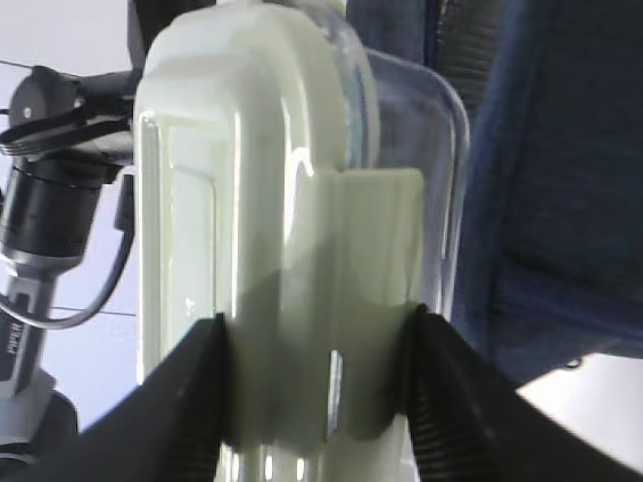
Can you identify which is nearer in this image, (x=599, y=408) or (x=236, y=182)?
(x=236, y=182)

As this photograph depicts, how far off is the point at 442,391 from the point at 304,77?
2.24 inches

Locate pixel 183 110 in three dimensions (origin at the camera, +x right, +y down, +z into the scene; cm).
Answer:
(-2.9, -2.8, 11.8)

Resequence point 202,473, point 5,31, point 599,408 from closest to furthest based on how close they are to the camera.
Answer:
point 202,473
point 599,408
point 5,31

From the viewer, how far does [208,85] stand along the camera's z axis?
0.352 ft

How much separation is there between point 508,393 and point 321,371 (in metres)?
0.032

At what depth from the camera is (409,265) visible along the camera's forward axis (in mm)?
105

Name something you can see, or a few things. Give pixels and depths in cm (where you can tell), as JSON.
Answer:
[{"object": "blue bag", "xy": [569, 148]}, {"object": "lunch box", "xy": [295, 206], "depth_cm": 9.7}]

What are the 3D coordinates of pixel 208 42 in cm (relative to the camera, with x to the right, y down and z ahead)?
(-2.3, -4.1, 11.5)

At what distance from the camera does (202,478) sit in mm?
90

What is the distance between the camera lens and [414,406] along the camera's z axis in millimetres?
108

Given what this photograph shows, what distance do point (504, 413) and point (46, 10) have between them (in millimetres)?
958

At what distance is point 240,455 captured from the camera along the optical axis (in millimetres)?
111

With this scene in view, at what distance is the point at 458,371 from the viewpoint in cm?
9.0

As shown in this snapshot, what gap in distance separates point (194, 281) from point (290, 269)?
0.038m

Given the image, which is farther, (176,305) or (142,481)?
(176,305)

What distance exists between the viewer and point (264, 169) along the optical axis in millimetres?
98

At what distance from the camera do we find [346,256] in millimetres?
97
